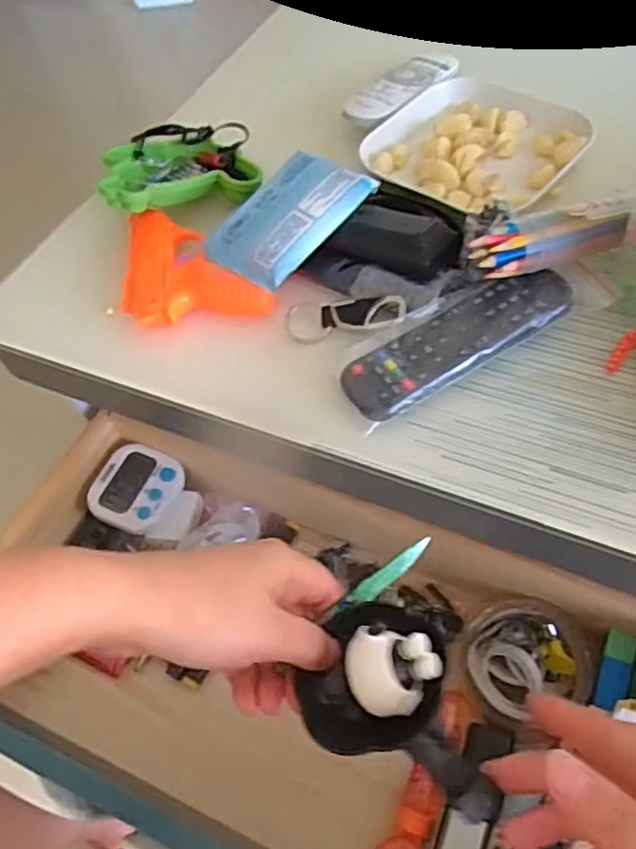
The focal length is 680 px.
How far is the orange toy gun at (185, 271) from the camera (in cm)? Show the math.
Edges: (120, 301), (276, 301)
Actual size across the line of sight ≈ 10.7 cm
Apparent size = 276 − 120 = 156 px
Depth = focal length × actual size ÷ apparent size = 680 × 10.7 ÷ 156 = 46.6 cm
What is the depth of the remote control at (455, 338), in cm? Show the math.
Edges: (350, 401), (561, 276)
Actual size across the line of sight ≈ 14.6 cm
Apparent size = √((561 − 350)² + (401 − 276)²) = 245 px
Depth = focal length × actual size ÷ apparent size = 680 × 14.6 ÷ 245 = 40.5 cm
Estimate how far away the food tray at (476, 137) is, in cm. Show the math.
Edges: (357, 153), (594, 131)
Actual size across the line of sight ≈ 18.1 cm
Apparent size = √((594 − 357)² + (153 − 131)²) = 238 px
Depth = focal length × actual size ÷ apparent size = 680 × 18.1 ÷ 238 = 51.7 cm
